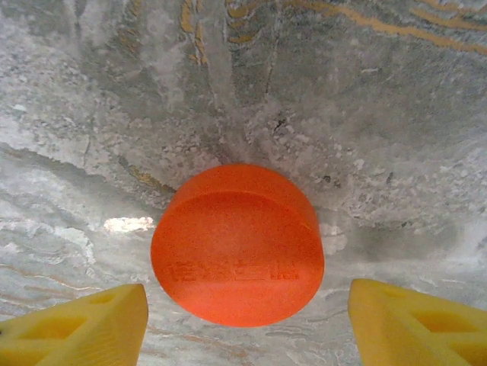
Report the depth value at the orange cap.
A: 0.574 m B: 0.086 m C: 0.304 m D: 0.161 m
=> B: 0.086 m
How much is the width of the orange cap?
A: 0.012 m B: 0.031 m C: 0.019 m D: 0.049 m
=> D: 0.049 m
